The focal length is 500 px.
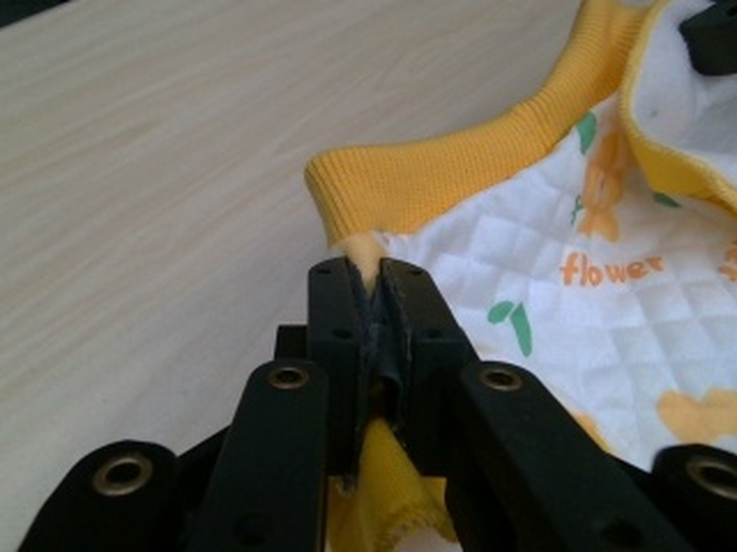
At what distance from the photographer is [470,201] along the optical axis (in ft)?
0.39

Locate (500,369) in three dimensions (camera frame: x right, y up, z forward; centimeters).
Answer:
(1.9, -1.3, 7.4)

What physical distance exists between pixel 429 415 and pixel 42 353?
174mm

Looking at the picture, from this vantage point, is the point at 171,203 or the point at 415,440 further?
the point at 171,203

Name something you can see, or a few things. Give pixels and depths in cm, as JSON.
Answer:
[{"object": "small garment", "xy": [629, 286], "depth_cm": 14.9}]

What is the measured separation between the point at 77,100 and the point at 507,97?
235mm

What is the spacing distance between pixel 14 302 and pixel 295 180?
13.4 centimetres

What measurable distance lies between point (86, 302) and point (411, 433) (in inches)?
6.76

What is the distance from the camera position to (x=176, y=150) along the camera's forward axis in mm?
241

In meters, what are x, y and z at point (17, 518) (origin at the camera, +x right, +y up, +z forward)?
(-0.119, -0.083, 0.158)

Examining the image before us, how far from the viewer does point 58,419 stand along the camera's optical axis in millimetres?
174

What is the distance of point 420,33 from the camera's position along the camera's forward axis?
1.014 feet

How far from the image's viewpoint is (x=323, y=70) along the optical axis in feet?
0.93

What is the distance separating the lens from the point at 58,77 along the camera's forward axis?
0.25 metres

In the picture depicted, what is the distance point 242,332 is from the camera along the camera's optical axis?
201 millimetres

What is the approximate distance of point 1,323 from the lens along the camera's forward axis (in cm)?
18.8

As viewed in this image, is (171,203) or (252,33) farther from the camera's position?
(252,33)

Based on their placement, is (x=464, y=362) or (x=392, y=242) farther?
(x=392, y=242)
